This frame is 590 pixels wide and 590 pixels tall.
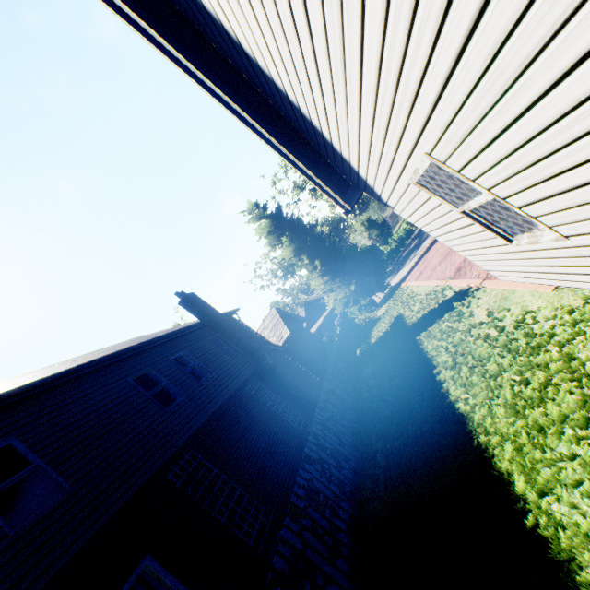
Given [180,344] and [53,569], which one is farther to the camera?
[180,344]

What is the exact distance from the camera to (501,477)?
2797 mm

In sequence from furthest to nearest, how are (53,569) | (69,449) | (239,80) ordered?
(69,449)
(53,569)
(239,80)

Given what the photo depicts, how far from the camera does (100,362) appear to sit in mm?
8258

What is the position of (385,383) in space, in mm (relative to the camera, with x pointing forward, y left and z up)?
(7977, -2455, -2381)

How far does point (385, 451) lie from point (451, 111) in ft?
18.1

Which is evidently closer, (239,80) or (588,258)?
(588,258)

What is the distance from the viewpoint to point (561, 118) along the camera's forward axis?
167 cm

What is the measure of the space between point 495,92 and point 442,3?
610mm

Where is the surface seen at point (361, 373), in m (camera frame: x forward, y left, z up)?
(10.88, -2.47, -2.91)

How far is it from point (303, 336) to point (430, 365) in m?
16.6

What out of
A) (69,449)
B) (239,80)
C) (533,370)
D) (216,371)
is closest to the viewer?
(533,370)

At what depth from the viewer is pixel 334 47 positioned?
7.67 feet

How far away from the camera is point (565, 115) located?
164cm

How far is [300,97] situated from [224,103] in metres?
1.28

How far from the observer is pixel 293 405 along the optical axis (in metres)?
13.0

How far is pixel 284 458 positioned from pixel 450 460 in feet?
24.3

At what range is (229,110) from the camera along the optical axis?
429 cm

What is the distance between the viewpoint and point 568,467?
241 centimetres

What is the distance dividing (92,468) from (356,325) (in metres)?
17.5

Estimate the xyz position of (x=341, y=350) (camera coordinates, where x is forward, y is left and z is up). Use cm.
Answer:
(1330, -210, -252)

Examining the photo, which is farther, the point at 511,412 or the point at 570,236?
the point at 511,412

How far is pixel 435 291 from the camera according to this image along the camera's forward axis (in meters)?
9.47
